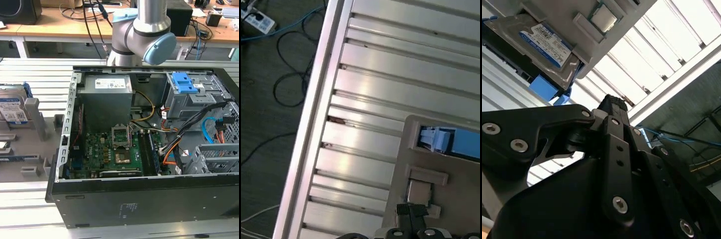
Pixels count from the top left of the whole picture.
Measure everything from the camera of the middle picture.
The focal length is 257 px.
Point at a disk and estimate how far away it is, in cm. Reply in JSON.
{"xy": [465, 144], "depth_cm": 22.0}
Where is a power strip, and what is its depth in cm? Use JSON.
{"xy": [249, 14], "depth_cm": 119.0}
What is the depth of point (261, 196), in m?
1.179
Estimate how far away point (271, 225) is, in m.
1.174
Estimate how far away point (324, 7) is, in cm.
122.9
